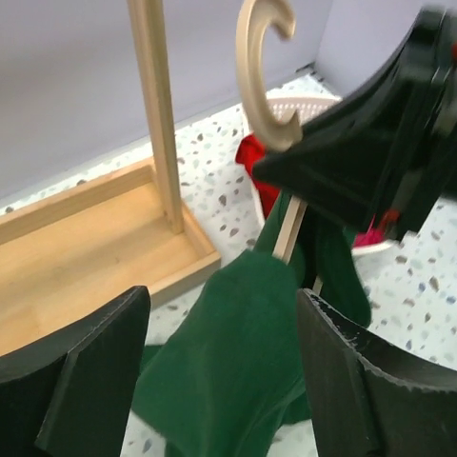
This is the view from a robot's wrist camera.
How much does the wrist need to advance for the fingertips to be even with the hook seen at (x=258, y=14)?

108 mm.

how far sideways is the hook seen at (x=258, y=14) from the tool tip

16 mm to the right.

